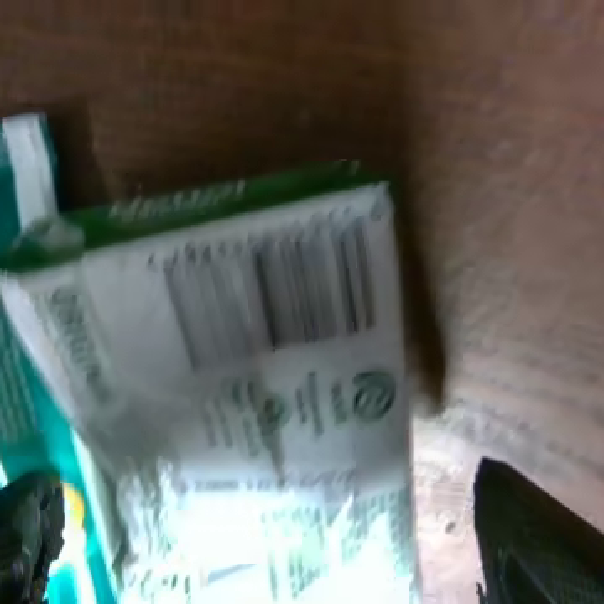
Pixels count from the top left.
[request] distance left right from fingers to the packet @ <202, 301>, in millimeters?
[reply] 5 millimeters to the left
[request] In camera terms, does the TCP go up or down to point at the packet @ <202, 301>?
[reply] up
